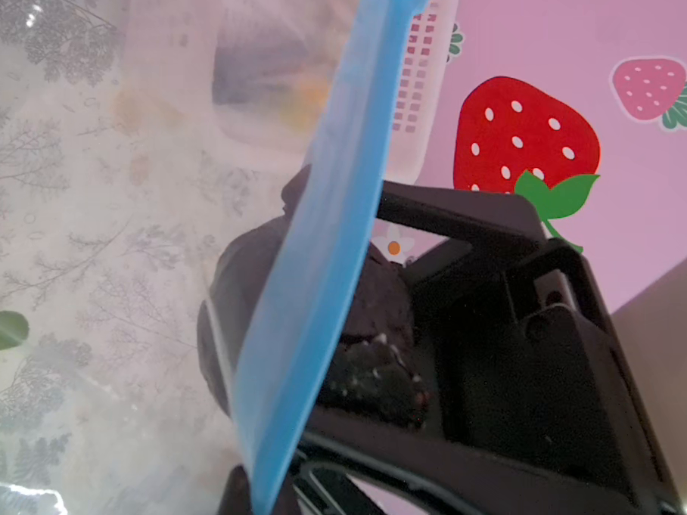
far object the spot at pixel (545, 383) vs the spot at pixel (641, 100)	the spot at pixel (641, 100)
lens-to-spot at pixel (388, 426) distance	11.1 cm
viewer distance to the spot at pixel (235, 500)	8.4 cm
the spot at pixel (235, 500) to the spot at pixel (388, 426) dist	3.8 cm
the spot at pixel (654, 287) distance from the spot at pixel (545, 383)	4.0 cm
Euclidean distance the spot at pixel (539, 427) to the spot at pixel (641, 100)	58.4 cm
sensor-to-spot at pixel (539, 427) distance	15.0 cm
